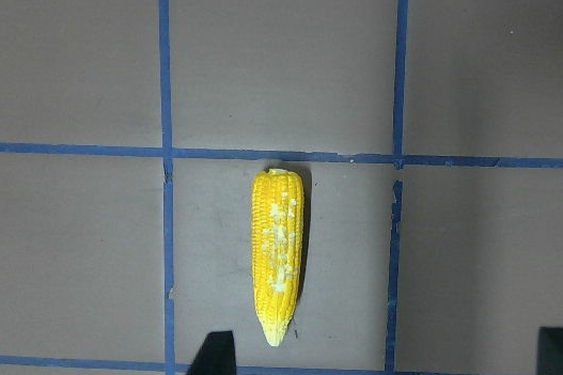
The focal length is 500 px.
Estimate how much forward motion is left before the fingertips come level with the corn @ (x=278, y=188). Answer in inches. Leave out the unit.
12.4
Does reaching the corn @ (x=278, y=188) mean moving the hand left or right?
left
